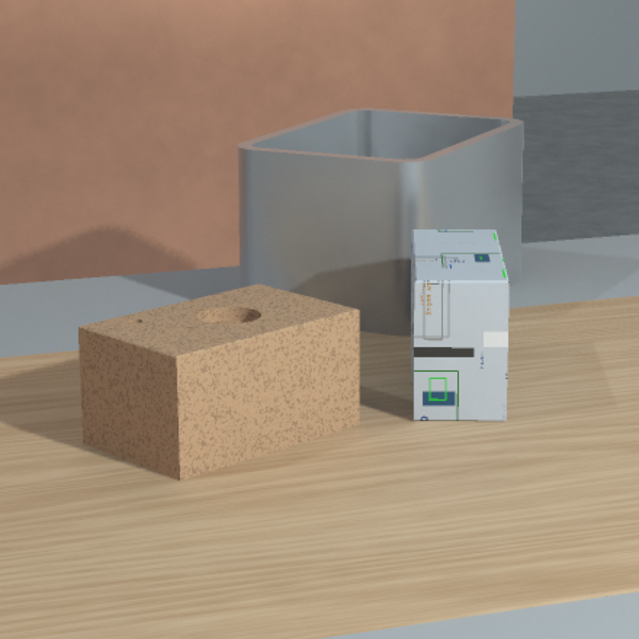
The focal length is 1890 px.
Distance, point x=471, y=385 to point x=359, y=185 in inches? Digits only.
5.6
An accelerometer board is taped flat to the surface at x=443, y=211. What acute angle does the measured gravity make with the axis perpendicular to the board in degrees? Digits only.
90
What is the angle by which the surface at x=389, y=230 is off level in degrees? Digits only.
90
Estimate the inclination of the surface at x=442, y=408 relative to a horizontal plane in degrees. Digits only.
90
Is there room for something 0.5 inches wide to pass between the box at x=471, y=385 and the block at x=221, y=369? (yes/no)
Yes
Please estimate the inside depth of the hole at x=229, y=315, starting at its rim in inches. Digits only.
0.2
